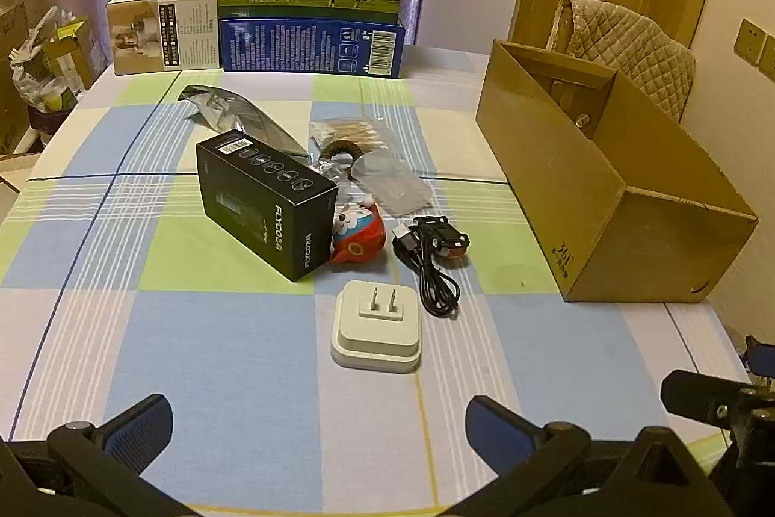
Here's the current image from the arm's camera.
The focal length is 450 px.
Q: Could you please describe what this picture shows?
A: The picture shows a table with a checked cloth holding several boxes, a plug adapter, a coiled cable and other small items, with dark gripper parts in the foreground.
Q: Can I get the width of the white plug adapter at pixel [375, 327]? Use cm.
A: 6.2 cm
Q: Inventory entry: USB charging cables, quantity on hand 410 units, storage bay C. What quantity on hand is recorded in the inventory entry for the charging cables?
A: 410 units
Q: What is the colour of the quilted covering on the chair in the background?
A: The quilted covering on the chair is beige.
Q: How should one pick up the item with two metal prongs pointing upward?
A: Grip its sides, avoiding the prongs.
